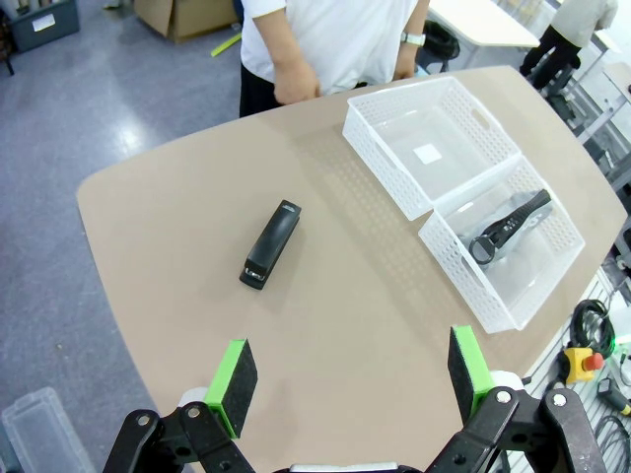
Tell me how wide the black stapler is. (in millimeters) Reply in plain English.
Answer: Around 32 mm, I'd say.
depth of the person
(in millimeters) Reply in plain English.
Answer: About 640 mm.
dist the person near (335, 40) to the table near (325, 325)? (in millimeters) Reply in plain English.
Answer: roughly 547 mm
